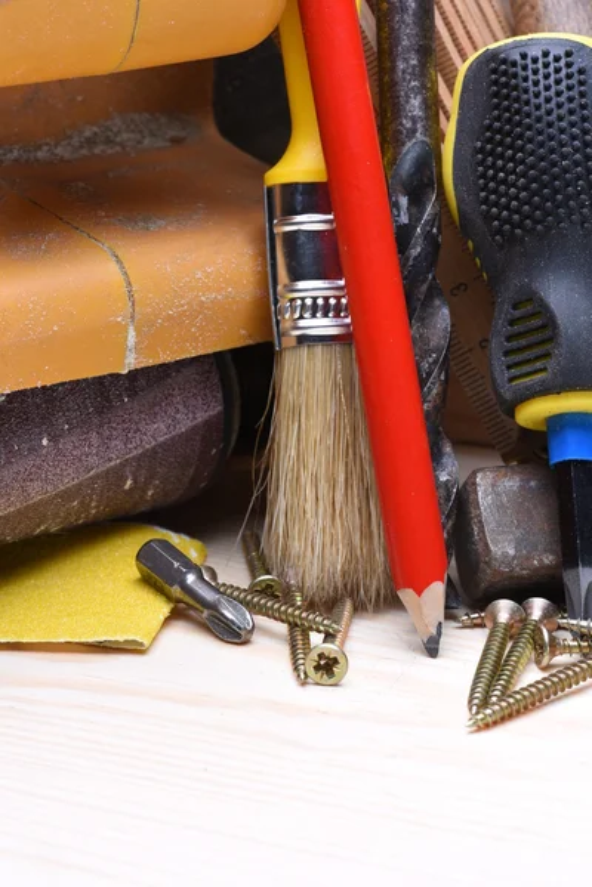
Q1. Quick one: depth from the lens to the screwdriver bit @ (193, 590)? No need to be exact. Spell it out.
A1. three hundred twenty-three millimetres

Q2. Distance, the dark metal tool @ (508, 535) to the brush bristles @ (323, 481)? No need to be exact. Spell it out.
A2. thirty-three millimetres

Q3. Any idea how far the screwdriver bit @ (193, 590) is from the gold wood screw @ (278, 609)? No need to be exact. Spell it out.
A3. fifteen millimetres

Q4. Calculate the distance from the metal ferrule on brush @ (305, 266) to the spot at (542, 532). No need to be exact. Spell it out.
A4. sixty-one millimetres

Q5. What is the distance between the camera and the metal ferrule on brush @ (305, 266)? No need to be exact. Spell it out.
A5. three hundred twenty-six millimetres

